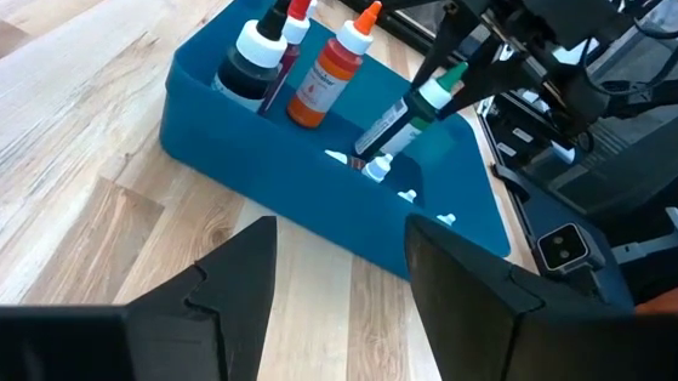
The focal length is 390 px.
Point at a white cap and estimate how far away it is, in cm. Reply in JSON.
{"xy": [261, 49], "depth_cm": 22.3}
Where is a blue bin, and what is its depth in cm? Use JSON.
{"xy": [248, 149], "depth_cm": 24.2}
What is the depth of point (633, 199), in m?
1.465
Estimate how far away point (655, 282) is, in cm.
131.9
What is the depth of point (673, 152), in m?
1.383
